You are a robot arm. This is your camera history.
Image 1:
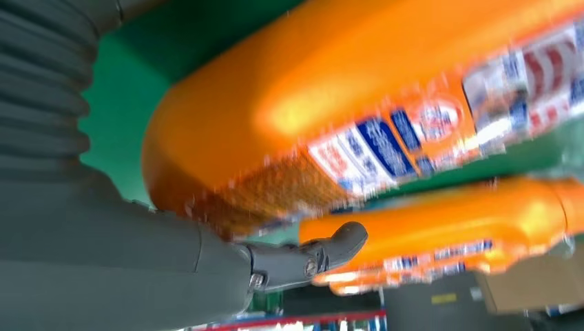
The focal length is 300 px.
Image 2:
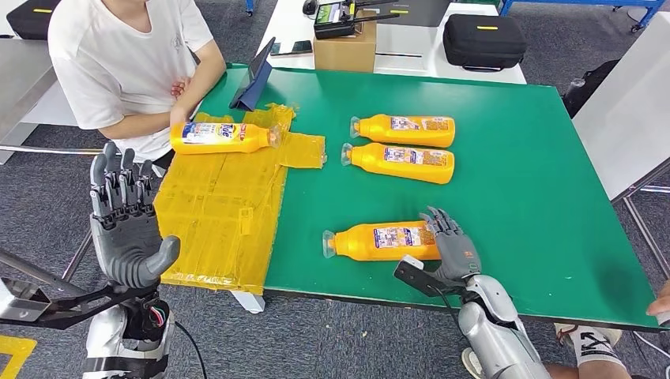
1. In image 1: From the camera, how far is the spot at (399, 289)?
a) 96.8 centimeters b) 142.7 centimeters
a) 96.8 centimeters
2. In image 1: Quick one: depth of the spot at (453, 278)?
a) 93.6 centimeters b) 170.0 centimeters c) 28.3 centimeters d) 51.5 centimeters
a) 93.6 centimeters
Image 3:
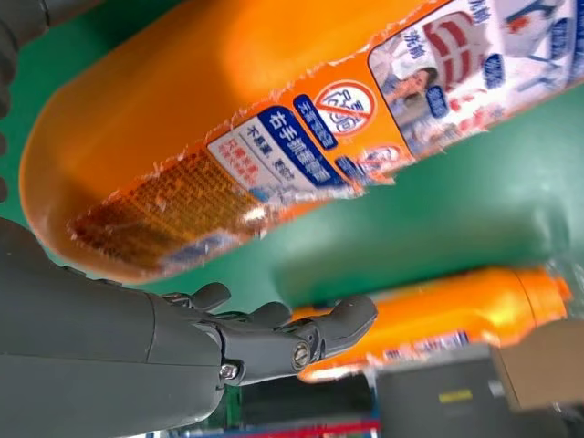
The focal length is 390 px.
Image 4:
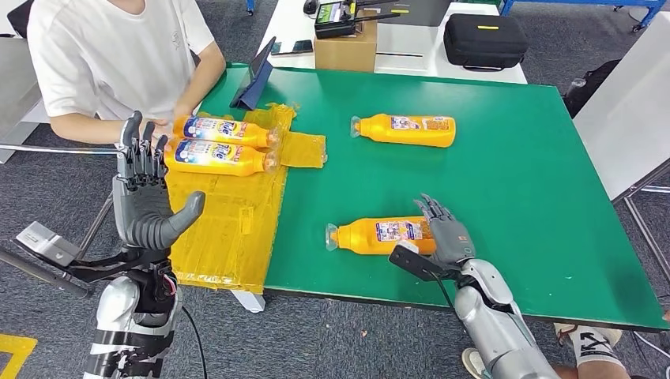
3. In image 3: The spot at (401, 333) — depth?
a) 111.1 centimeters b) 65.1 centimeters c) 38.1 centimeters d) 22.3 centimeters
c) 38.1 centimeters
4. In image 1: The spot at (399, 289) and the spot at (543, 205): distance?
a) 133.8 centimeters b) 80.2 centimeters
b) 80.2 centimeters
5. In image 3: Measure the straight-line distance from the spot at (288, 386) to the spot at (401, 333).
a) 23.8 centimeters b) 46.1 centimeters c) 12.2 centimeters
b) 46.1 centimeters
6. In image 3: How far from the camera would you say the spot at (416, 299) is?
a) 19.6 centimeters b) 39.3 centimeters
b) 39.3 centimeters
